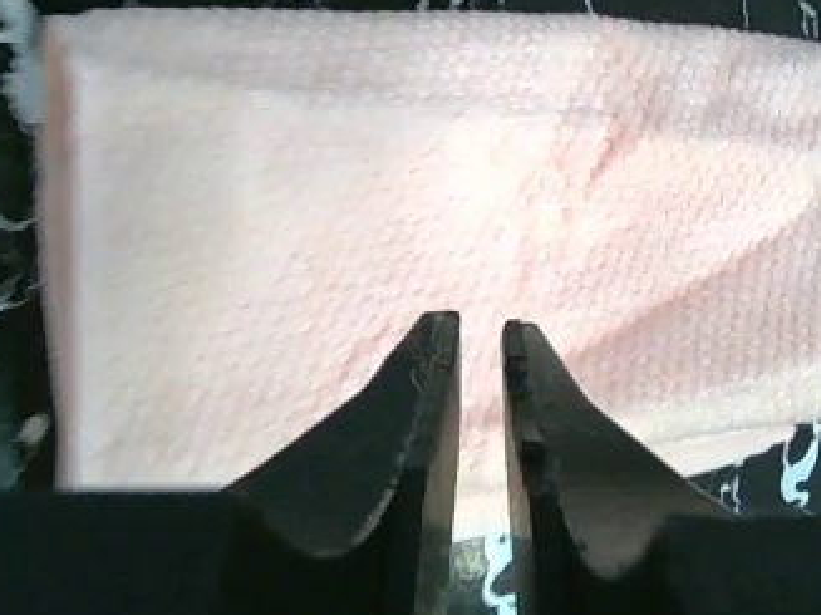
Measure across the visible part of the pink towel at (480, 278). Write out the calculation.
Actual size ≈ 14.0 cm
Edges: (477, 531), (484, 14)
Apparent size = √((484 − 477)² + (531 − 14)²) = 517 px
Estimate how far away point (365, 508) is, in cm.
7.7
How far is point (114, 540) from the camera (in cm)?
3.3
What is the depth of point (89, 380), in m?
0.20
